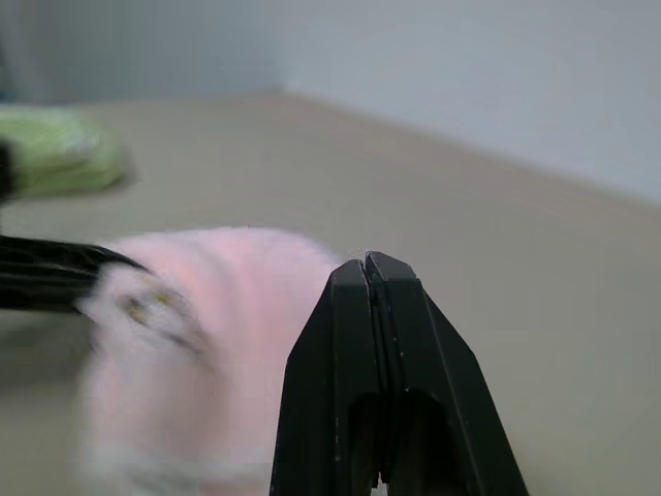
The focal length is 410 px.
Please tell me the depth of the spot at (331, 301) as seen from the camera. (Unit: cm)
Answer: 7.4
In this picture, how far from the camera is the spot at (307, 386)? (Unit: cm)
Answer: 6.1
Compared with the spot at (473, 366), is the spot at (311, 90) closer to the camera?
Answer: no
